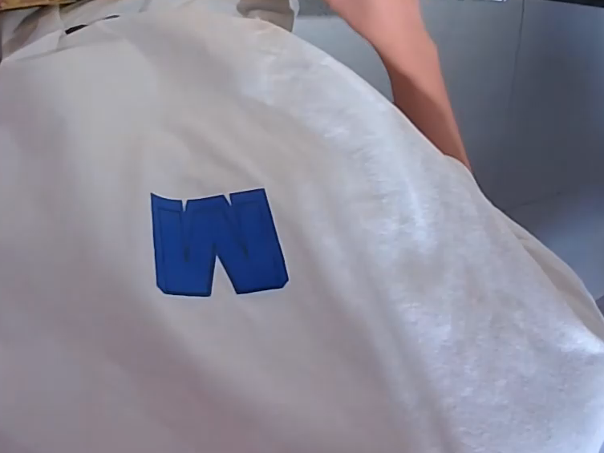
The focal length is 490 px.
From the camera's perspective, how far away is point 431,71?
1.258 ft

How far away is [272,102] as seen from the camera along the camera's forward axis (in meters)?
0.267

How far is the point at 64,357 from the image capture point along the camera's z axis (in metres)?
0.160

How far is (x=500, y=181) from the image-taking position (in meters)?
2.160

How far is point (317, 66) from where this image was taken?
0.271 meters

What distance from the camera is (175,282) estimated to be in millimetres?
181

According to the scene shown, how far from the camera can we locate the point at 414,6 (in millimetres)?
372

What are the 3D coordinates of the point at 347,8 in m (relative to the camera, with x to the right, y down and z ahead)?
(0.042, -0.174, 0.373)

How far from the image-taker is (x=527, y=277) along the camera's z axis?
206mm

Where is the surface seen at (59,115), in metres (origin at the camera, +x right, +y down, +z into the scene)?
(-0.111, -0.049, 0.202)

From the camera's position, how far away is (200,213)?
0.206 metres
